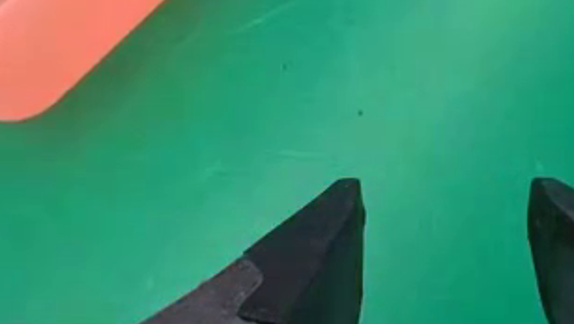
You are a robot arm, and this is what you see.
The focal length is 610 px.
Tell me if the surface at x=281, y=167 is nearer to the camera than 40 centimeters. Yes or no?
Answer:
Yes.
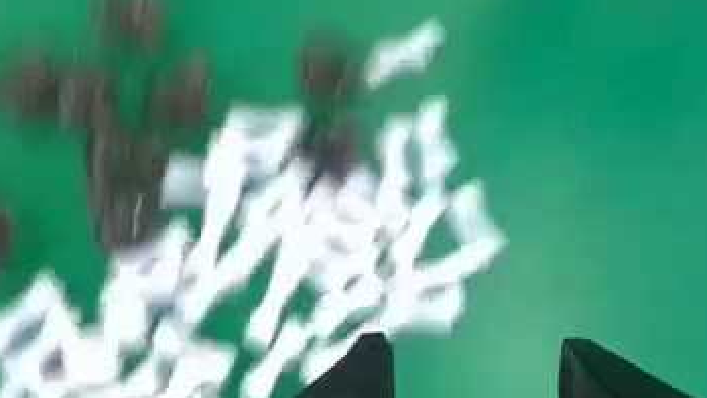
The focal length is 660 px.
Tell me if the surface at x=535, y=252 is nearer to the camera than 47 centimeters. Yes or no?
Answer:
Yes.
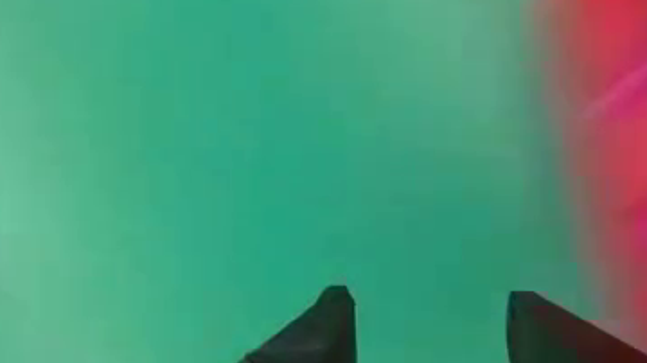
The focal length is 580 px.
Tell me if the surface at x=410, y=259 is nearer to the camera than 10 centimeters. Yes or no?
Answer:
No.
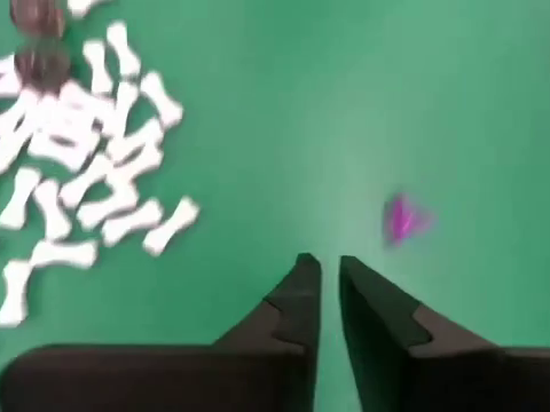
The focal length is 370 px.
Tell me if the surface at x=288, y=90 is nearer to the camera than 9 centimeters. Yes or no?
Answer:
No.
